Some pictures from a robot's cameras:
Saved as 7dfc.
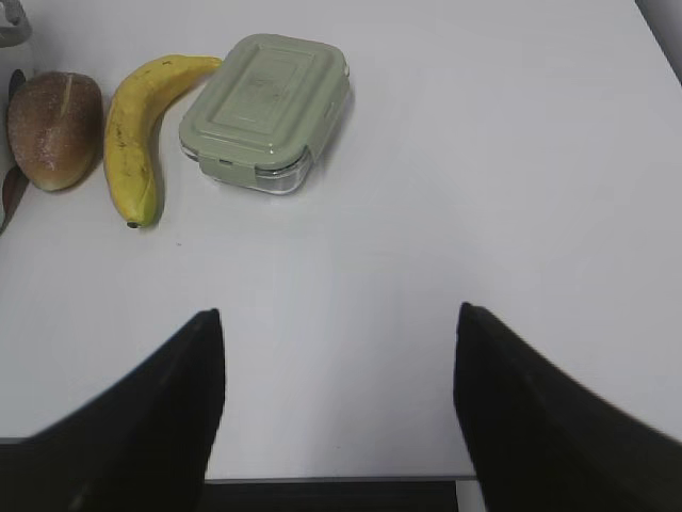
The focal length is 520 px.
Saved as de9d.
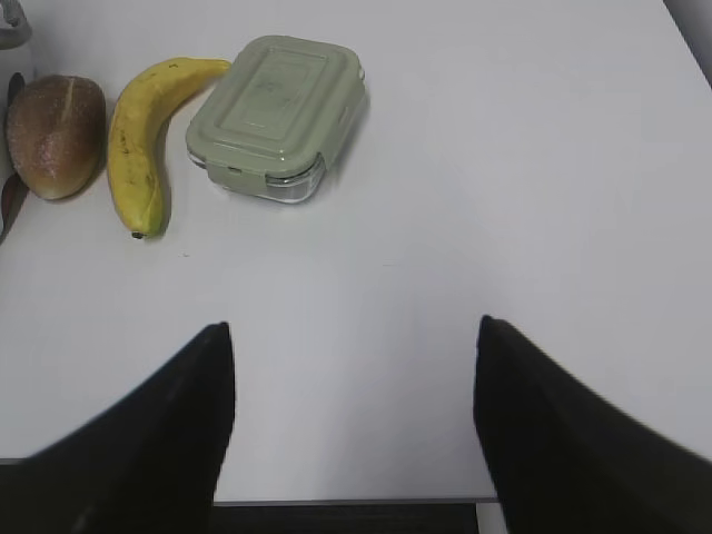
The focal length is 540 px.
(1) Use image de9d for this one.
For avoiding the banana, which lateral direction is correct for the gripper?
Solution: right
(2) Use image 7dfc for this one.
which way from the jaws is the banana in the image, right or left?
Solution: left
